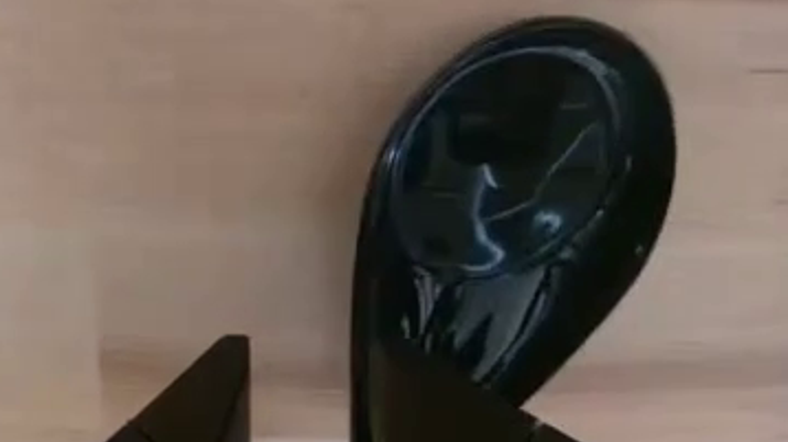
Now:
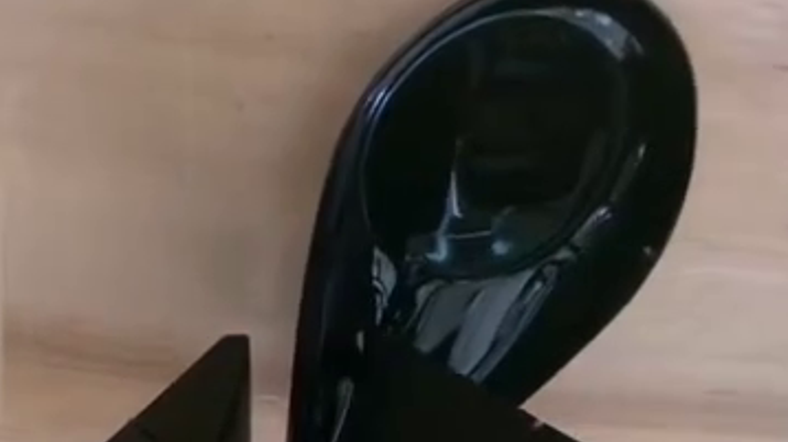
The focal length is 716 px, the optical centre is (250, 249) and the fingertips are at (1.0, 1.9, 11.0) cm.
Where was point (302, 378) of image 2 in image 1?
[356, 371]
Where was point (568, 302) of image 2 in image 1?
[574, 295]
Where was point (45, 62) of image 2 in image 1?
[116, 136]
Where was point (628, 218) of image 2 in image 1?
[620, 220]
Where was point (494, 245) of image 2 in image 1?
[510, 247]
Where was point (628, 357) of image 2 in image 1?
[641, 330]
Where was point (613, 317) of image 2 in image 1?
[614, 305]
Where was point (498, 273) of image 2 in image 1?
[516, 271]
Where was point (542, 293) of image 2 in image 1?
[553, 287]
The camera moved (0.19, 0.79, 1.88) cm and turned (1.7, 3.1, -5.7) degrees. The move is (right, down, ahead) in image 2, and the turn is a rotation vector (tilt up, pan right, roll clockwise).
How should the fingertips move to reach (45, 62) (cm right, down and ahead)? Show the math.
Same point in image 1: (116, 136)
Lens distortion: small
Without the rotation = (116, 136) rotated by (-1.7, -3.1, 5.7) degrees = (87, 142)
Parallax in y = 142 - 62 = 80 px
Pixels from centre = 142 - 249 = -107 px
Depth = (focal length × move down - pixels from centre × move ahead) / parallax = (716 × 0.79 - (-107) × 1.88) / 80 = (565.64 - (-201.16)) / 80 = 766.8 / 80 = 9.6 cm
Right of the camera = (x - centre x) × depth / focal length = (45 - 250) × 9.6 / 716 = -2.7 cm
Down from the camera = (y - centre y) × depth / focal length = (62 - 249) × 9.6 / 716 = -2.5 cm
Offset = (right, down, depth) - fingertips = (-2.7, -2.5, 9.6) - (1.0, 1.9, 11.0) = (-3.7, -4.4, -1.4) cm
Would the fingertips close on that exact spot? no
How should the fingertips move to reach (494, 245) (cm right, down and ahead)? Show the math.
Same point in image 1: (510, 247)
Lens distortion: small
Without the rotation = (510, 247) rotated by (-1.7, -3.1, 5.7) degrees = (465, 292)
Parallax in y = 292 - 245 = 47 px
Pixels from centre = 292 - 249 = 43 px
Depth = (focal length × move down - pixels from centre × move ahead) / parallax = (716 × 0.79 - 43 × 1.88) / 47 = (565.64 - 80.84) / 47 = 484.8 / 47 = 10.3 cm
Right of the camera = (x - centre x) × depth / focal length = (494 - 250) × 10.3 / 716 = 3.5 cm
Down from the camera = (y - centre y) × depth / focal length = (245 - 249) × 10.3 / 716 = -0.1 cm
Offset = (right, down, depth) - fingertips = (3.5, -0.1, 10.3) - (1.0, 1.9, 11.0) = (2.5, -2.0, -0.7) cm
Would the fingertips close on that exact spot? no
